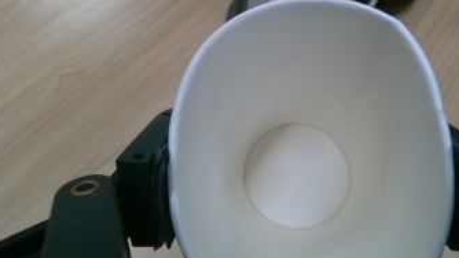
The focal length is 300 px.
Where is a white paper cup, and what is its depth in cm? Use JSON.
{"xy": [312, 159], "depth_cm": 14.6}
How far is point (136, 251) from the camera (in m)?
0.16
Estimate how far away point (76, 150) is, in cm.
17.9
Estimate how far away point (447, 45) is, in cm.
24.8
